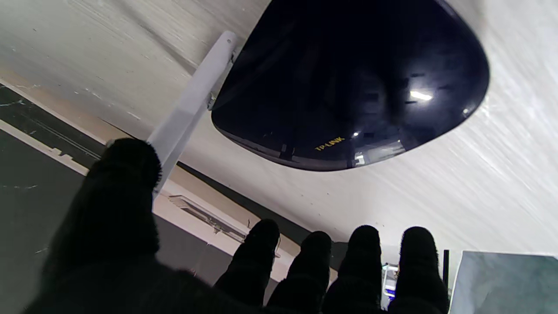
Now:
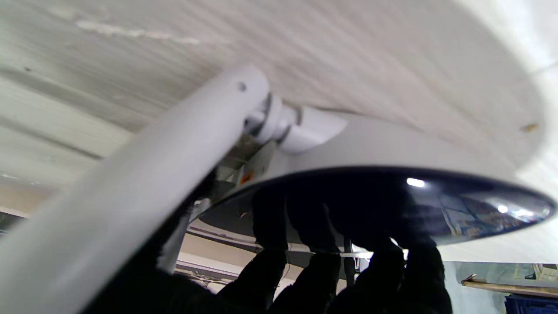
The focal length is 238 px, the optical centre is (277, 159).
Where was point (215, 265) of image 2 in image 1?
[225, 218]
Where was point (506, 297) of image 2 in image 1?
out of view
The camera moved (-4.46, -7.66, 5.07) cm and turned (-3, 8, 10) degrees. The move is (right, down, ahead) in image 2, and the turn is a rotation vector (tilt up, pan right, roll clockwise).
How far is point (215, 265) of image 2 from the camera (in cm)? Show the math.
Match in image 1: (225, 218)
Lens distortion: small
Without the rotation = (225, 218) rotated by (3, -8, -10) degrees = (200, 218)
Parallax in y = 218 - 265 = -47 px
Pixels from centre = 218 - 159 = 59 px
Depth = (focal length · move down - pixels from centre · move ahead) / parallax = (238 · (-7.66) - 59 · 5.07) / (-47) = (-1823.08 - 299.13) / (-47) = -2122.21 / (-47) = 45.2 cm
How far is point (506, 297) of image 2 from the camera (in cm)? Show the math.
Match in image 1: out of view, so can't triangulate
Depth ≈ 129.4 cm
